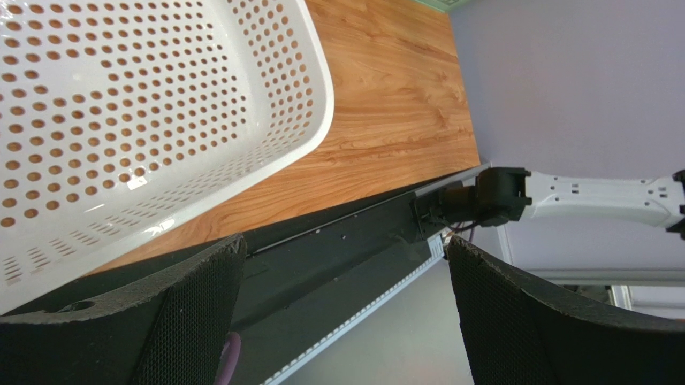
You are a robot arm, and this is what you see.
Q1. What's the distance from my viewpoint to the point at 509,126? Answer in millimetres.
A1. About 810 millimetres from the camera.

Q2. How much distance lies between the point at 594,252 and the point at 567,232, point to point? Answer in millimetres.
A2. That's roughly 66 millimetres.

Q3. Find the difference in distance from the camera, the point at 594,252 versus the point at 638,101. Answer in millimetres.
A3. 101 millimetres, approximately.

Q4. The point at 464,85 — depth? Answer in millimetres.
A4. About 817 millimetres from the camera.

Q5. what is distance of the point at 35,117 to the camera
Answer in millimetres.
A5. 233 millimetres, roughly.

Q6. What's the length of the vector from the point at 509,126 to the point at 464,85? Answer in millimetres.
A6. It comes to 143 millimetres.

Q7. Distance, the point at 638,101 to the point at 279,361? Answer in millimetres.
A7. About 780 millimetres.

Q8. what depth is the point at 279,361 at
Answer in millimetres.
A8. I'd estimate 347 millimetres.

